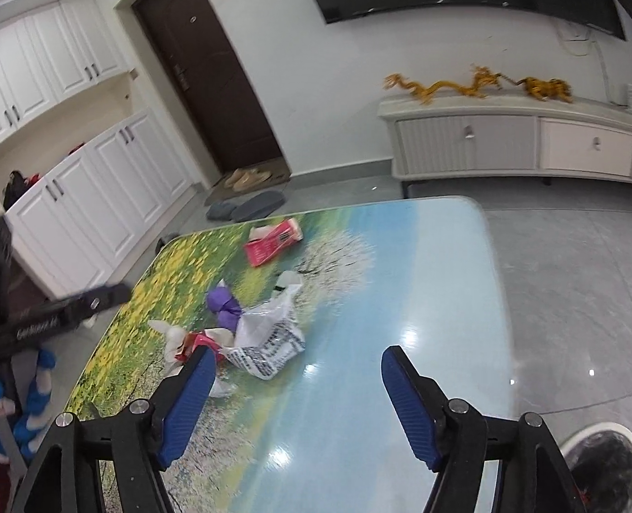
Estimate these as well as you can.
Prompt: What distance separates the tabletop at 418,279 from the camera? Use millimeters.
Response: 268 millimeters, roughly.

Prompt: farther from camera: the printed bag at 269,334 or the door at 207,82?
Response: That would be the door.

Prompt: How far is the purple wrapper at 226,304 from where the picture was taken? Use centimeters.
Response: The camera is 29.3 centimeters from the purple wrapper at 226,304.

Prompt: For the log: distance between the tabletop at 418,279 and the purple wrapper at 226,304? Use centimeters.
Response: Straight line: 20.4 centimeters.

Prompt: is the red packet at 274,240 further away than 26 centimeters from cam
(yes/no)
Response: yes

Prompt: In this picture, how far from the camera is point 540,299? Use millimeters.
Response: It's about 635 millimeters away.

